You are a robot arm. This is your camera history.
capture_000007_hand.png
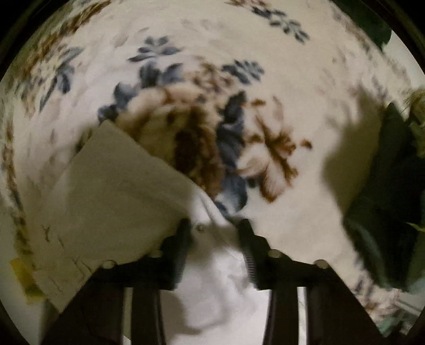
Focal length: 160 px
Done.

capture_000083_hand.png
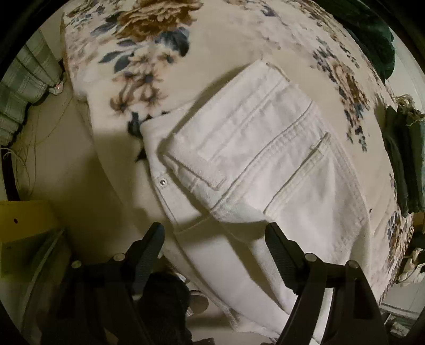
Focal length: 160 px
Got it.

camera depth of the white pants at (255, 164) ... 14.3 cm.
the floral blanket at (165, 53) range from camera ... 14.1 cm.
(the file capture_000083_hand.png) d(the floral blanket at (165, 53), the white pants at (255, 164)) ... 16.4 cm.
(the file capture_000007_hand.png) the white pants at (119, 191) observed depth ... 10.9 cm.
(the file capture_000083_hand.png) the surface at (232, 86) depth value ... 14.2 cm.
